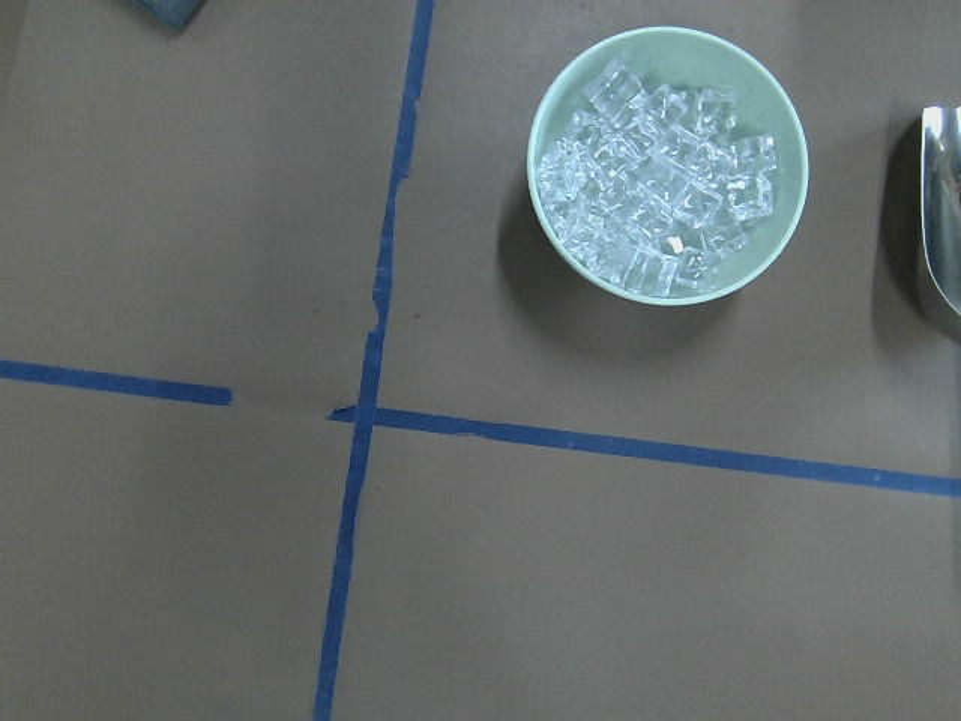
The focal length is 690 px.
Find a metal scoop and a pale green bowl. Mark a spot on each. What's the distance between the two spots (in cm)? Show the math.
Metal scoop: pixel (939, 266), depth ≈ 36.4 cm
Pale green bowl: pixel (679, 56), depth ≈ 34.5 cm
Difference across the image ≈ 17.5 cm
Depth difference = 36.4 - 34.5 = 1.9 cm
Straight-line distance = √(difference across the image² + depth difference²) = √(17.5² + 1.9²) = 17.6 cm
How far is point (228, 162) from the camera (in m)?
0.381
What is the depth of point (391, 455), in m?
0.374
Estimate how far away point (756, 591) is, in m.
0.376
